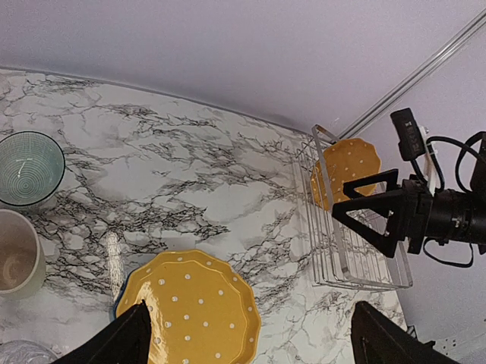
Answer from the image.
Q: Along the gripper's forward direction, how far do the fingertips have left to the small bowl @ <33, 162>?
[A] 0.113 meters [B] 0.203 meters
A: [B]
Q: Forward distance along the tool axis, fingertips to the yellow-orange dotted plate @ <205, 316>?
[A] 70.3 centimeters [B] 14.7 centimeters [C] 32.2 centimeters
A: [B]
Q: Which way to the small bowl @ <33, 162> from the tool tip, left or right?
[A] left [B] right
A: [A]
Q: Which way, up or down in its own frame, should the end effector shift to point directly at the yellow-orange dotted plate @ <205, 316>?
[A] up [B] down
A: [B]
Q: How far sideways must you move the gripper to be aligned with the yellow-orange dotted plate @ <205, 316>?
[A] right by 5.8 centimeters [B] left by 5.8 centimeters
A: [B]
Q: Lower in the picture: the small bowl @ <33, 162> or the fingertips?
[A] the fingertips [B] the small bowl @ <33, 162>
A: [A]
